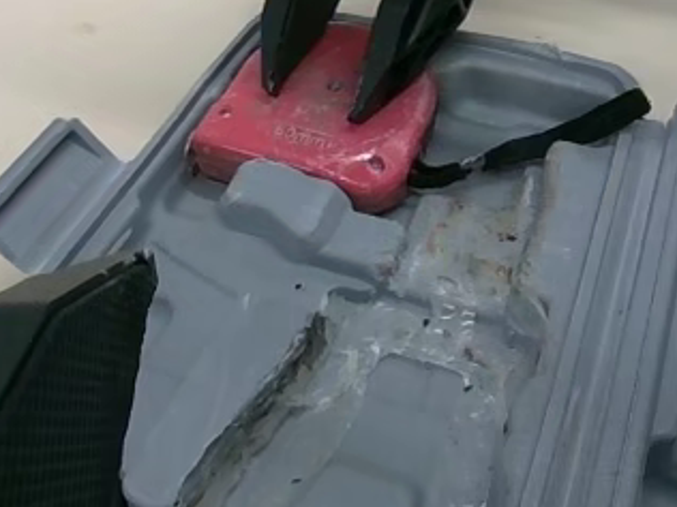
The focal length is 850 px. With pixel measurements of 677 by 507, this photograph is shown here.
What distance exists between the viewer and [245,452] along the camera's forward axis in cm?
17.0

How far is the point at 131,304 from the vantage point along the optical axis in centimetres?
9.7

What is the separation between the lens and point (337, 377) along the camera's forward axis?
18.2 centimetres

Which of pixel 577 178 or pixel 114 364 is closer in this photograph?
pixel 114 364

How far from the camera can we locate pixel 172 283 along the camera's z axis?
0.667 ft

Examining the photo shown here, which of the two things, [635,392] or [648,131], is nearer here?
[635,392]

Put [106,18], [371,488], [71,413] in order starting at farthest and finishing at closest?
[106,18] > [371,488] > [71,413]

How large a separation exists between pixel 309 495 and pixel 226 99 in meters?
0.115

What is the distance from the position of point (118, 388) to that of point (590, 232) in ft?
0.460

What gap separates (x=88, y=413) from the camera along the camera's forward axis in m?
0.082

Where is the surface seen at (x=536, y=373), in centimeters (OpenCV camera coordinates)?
(4.2, 2.5, 17.8)

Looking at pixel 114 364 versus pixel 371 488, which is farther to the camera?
pixel 371 488

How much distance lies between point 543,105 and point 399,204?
0.054 meters

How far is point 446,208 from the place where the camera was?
21.4 centimetres

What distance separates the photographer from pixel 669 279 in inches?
7.35

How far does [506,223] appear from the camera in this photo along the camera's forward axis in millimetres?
209

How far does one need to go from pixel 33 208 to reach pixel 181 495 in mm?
84

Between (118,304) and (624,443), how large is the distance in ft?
0.358

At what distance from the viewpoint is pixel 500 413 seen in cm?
17.2

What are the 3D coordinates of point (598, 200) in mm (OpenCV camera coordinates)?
(65, -13, 209)

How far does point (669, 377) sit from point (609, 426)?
0.016m

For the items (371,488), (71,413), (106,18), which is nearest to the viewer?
(71,413)

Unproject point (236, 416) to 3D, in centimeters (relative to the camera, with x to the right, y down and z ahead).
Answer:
(-2.0, 3.3, 17.2)
